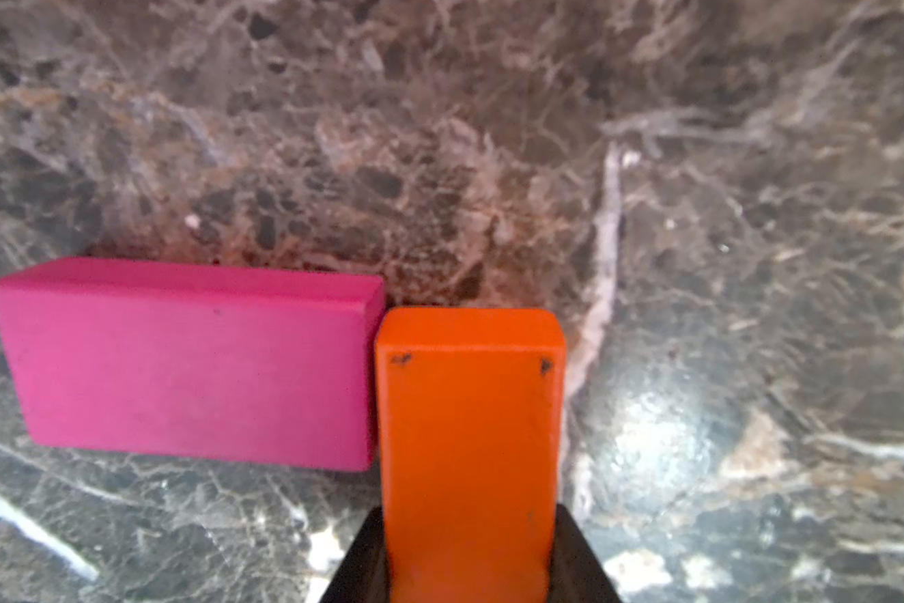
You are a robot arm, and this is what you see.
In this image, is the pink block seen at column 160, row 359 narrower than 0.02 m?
no
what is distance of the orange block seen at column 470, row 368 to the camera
0.070 m
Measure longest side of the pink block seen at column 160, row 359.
0.060 m
